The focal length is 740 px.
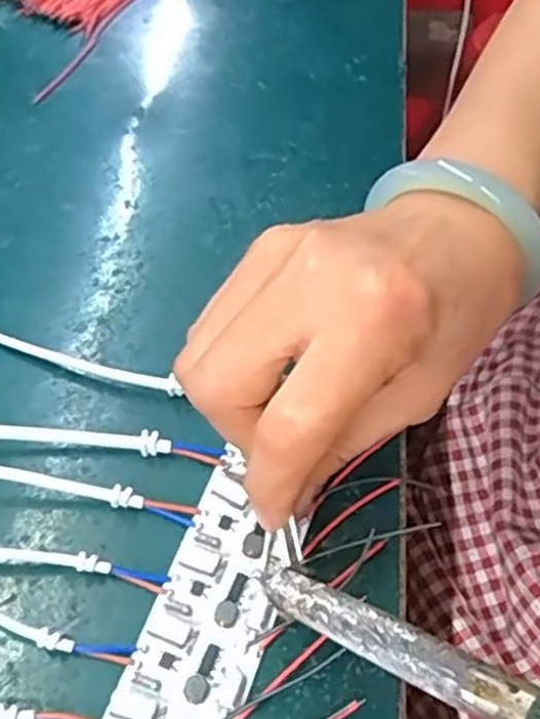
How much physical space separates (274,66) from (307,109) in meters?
0.035

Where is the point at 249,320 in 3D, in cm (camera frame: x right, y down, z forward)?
(-0.6, -1.1, 21.3)

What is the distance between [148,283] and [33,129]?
0.360 ft

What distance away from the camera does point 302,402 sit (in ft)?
0.650

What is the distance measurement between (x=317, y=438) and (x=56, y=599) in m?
0.100

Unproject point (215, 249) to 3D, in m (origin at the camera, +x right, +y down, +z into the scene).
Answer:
(-0.023, -0.047, 0.318)

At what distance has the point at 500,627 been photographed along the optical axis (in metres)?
0.339

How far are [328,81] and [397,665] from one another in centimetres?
30.4

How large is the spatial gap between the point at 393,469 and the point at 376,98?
0.211 metres

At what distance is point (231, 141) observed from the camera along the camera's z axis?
0.355 m

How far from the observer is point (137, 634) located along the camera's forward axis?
0.735ft

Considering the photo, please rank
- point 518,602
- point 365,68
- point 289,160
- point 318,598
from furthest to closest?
point 365,68, point 289,160, point 518,602, point 318,598

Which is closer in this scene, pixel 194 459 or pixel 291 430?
pixel 291 430

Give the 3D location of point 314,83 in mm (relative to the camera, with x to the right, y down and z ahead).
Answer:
(22, -139, 387)

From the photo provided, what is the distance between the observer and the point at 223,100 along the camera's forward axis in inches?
14.64

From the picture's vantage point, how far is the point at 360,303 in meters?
0.195

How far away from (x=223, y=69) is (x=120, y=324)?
163mm

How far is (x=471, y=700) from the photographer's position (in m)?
0.157

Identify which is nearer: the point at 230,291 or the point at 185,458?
the point at 230,291

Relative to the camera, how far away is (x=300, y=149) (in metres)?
0.358

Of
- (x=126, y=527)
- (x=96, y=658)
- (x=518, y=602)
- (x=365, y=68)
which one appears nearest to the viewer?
(x=96, y=658)

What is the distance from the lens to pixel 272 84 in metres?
0.383

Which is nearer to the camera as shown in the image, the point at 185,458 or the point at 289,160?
the point at 185,458
